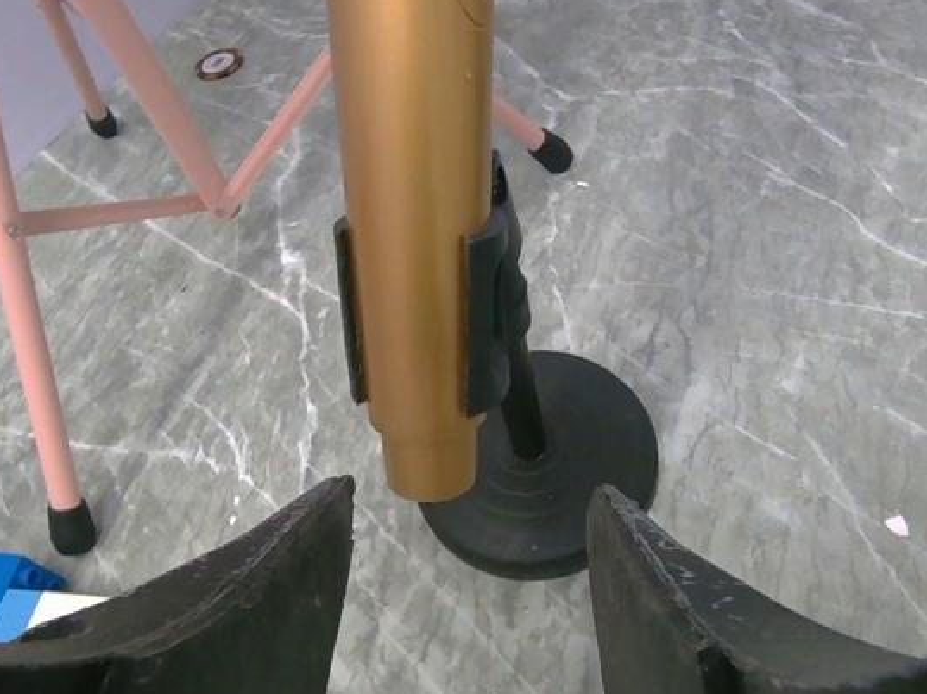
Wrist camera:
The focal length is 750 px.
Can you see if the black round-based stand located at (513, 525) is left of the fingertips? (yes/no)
no
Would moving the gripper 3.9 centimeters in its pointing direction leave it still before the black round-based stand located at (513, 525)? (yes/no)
yes
